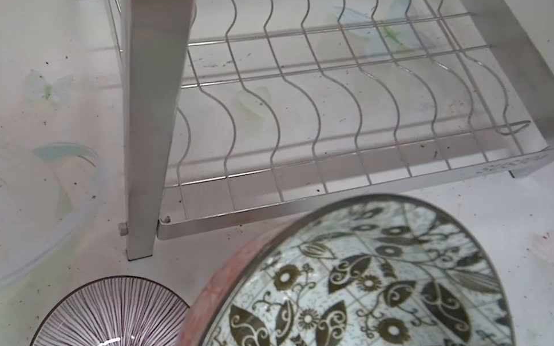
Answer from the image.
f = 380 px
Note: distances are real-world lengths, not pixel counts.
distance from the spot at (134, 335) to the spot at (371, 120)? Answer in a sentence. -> In the real scene, the spot at (134, 335) and the spot at (371, 120) are separated by 0.298 m, point to point.
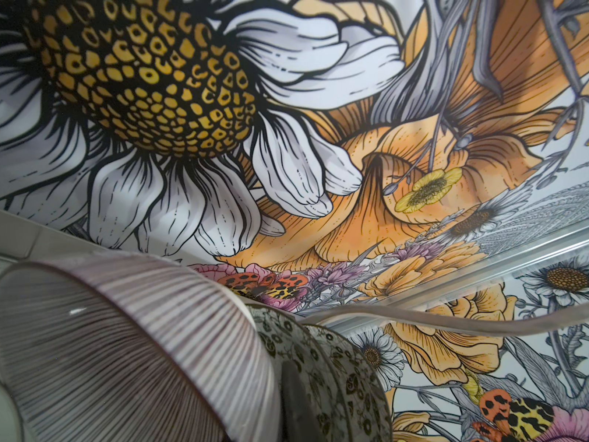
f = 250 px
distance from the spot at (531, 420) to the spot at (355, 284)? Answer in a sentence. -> In the real scene, the spot at (531, 420) and the spot at (355, 284) are separated by 0.337 m, point to point.
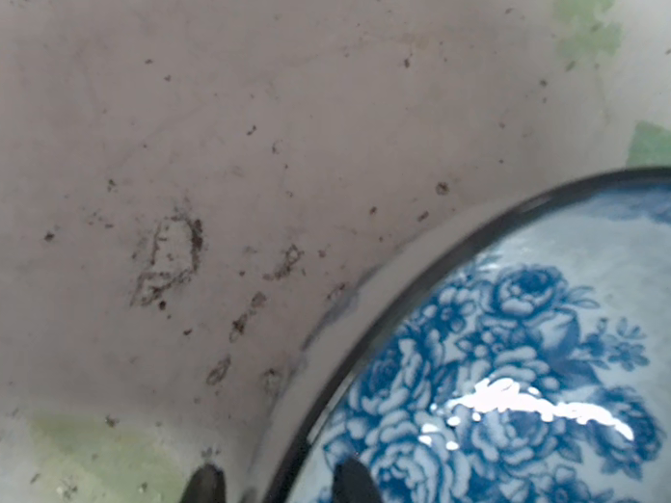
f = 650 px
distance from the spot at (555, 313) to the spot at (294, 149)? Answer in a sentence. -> In the real scene, the spot at (555, 313) and the spot at (294, 149) are separated by 0.060 m, point to point.
